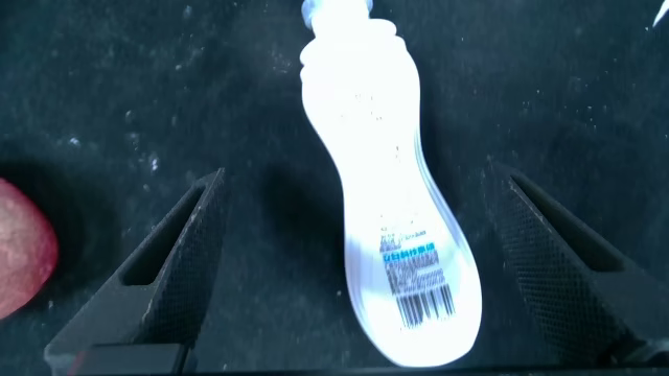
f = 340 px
1. What's the 3D distance the spot at (567, 287) to the white bottle at (392, 188)?
A. 0.021 m
B. 0.055 m
C. 0.034 m
B.
2. How distant is the spot at (343, 122) from the spot at (185, 284)?
A. 0.068 m
B. 0.042 m
A.
3. Is the spot at (250, 115) more remote from the camera than the white bottle at (392, 188)?
A. Yes
B. No
A.
4. Estimate the distance from the camera to the spot at (482, 25).
A. 0.140 m
B. 0.445 m
C. 0.206 m
D. 0.303 m
A.
5. Is the spot at (567, 287) farther from the camera than the spot at (343, 122)?
A. No
B. Yes
A.
6. Could you estimate how far the spot at (301, 47) is from the camera?
A. 0.092 m
B. 0.141 m
B.
7. Need to know if the spot at (214, 250) is further from the camera than the spot at (185, 284).
A. Yes
B. No
A.
